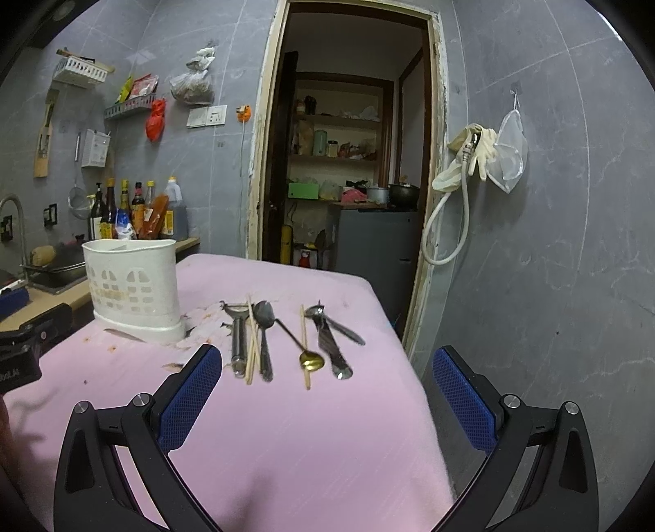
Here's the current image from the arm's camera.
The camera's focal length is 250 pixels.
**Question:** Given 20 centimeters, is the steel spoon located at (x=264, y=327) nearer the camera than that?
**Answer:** nope

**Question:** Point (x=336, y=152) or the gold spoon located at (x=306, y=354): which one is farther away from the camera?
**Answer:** point (x=336, y=152)

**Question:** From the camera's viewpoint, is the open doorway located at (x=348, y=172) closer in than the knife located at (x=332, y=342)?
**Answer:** nope

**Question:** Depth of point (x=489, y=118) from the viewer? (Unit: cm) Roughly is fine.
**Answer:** approx. 64 centimeters

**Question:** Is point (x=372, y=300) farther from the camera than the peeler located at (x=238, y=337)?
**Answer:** yep

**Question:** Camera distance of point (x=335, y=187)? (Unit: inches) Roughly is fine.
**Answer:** approx. 84 inches

